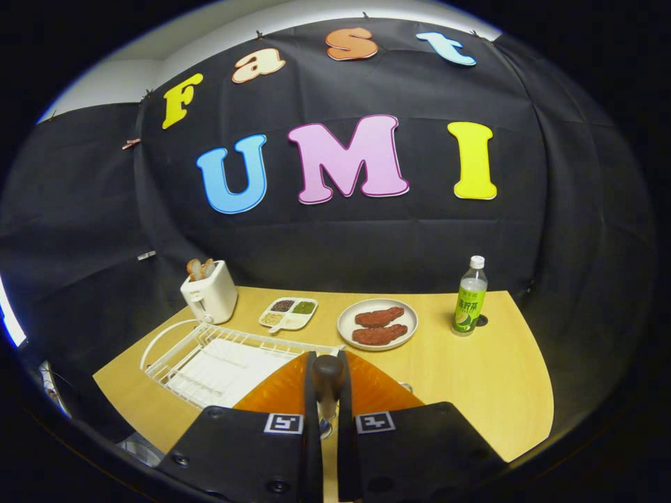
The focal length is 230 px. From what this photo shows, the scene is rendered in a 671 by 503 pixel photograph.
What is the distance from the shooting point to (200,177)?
72.6cm

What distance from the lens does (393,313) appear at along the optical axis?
528 mm

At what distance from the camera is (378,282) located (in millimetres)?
738

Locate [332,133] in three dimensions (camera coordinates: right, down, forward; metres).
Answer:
(-0.007, -0.403, 0.598)

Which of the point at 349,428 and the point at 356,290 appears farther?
the point at 356,290

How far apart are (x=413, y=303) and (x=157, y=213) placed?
1.134 metres

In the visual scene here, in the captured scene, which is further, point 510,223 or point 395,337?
point 510,223

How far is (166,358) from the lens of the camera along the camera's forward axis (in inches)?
15.20

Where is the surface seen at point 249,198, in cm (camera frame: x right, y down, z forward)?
(-28.8, -20.8, 71.9)

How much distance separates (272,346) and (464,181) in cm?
73.4

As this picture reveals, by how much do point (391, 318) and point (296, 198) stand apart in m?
0.486

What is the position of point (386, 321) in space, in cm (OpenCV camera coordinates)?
(12.0, 18.8, 50.5)

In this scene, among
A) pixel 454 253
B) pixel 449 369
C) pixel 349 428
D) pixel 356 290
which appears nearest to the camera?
pixel 349 428

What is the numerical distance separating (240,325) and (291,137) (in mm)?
666

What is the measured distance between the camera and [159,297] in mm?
880

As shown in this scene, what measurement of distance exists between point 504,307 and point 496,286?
22.4cm

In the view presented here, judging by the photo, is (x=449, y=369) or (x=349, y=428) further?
(x=449, y=369)

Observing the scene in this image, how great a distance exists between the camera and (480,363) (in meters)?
0.332

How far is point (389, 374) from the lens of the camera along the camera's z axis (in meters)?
0.371

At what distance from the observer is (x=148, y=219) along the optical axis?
807mm

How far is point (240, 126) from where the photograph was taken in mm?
631

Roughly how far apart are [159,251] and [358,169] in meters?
0.975

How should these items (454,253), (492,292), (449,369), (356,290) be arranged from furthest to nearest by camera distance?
(356,290) → (454,253) → (492,292) → (449,369)
